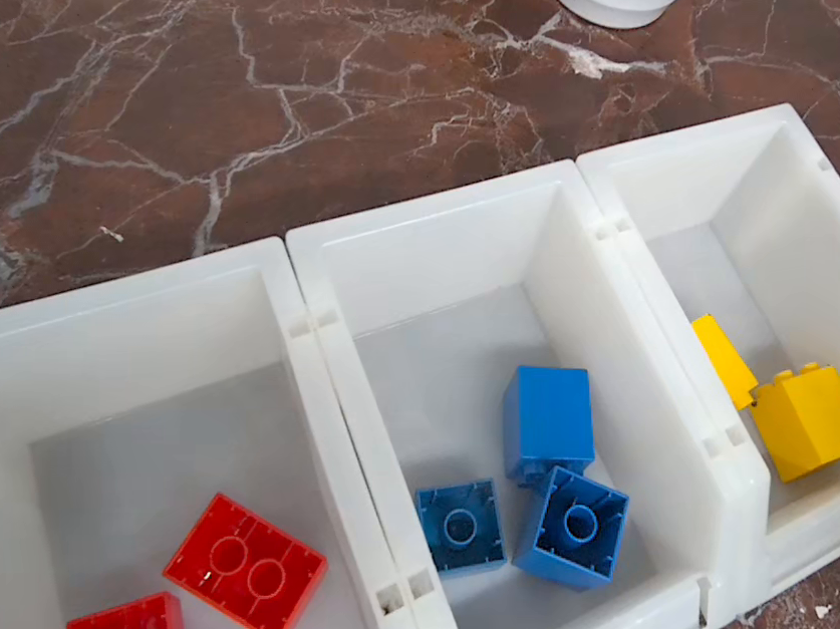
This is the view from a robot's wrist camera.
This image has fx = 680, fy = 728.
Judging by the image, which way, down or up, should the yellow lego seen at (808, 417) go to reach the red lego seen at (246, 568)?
down
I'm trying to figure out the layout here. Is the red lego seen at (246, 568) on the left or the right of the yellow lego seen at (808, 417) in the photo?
left
